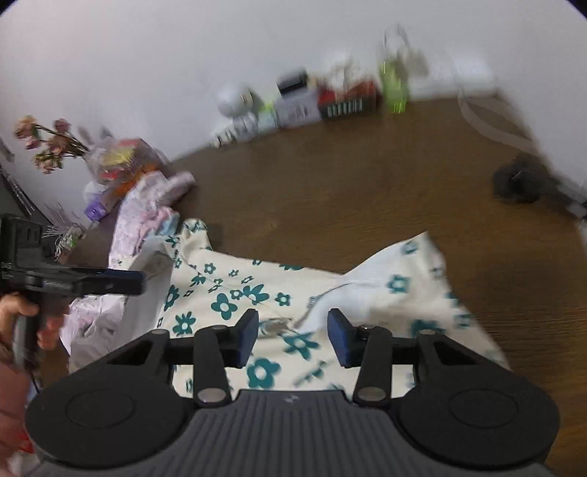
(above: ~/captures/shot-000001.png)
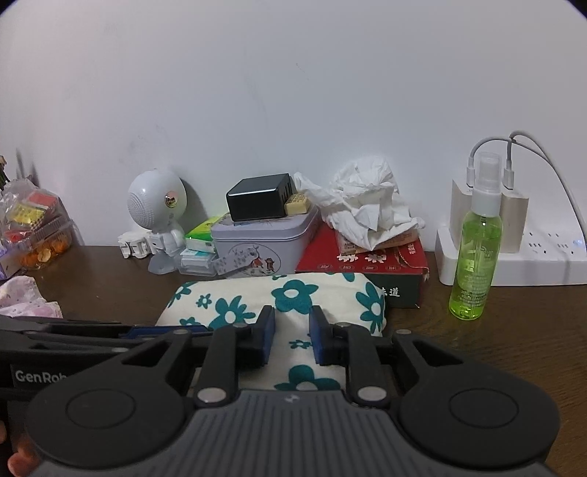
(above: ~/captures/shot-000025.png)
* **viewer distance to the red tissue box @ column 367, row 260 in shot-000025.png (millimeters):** 225
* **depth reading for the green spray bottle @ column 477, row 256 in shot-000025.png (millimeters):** 163
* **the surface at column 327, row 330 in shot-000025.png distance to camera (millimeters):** 101
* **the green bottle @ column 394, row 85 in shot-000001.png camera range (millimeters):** 400
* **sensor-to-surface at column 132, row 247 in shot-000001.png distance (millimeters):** 442
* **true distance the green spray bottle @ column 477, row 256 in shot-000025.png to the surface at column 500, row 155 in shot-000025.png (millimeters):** 120
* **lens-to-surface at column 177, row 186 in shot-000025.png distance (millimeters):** 320
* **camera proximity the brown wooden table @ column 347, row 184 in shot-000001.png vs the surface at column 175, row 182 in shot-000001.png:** brown wooden table @ column 347, row 184 in shot-000001.png
